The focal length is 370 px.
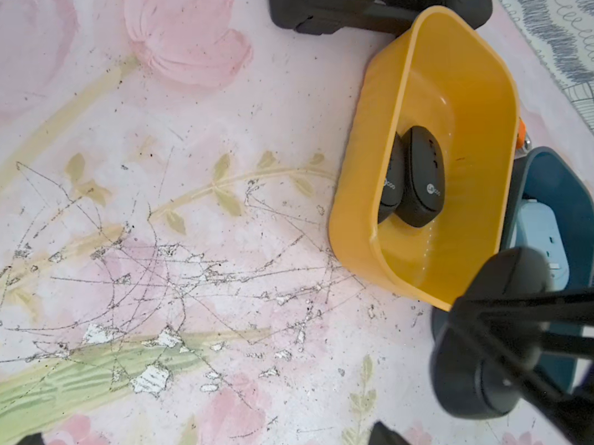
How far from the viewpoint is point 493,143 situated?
1.478 feet

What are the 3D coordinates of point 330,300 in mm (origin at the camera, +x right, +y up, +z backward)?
(27, -69, -360)

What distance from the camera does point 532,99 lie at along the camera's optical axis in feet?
1.976

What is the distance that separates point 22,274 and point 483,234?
41.3cm

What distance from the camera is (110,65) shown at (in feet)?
0.840

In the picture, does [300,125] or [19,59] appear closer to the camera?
[19,59]

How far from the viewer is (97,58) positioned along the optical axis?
0.821 feet

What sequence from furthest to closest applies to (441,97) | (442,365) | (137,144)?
(441,97), (137,144), (442,365)

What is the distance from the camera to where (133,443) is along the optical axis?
9.44 inches

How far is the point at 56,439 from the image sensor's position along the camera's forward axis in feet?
0.689

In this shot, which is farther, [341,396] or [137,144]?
[341,396]

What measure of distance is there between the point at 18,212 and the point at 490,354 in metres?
0.278

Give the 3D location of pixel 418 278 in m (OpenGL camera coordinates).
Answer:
(0.121, -0.056, -0.429)

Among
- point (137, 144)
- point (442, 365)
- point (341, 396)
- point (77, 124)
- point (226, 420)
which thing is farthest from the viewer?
point (341, 396)

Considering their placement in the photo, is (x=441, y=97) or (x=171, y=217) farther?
(x=441, y=97)

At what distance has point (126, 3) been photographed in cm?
26.8

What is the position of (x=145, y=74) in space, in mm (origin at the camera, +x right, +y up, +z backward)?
(-116, 106, -272)

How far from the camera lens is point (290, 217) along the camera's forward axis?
34.2cm

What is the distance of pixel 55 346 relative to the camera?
0.215 meters

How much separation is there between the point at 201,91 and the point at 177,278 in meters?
0.144

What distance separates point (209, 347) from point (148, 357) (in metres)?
0.050

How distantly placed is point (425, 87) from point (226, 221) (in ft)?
0.924

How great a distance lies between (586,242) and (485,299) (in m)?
0.386
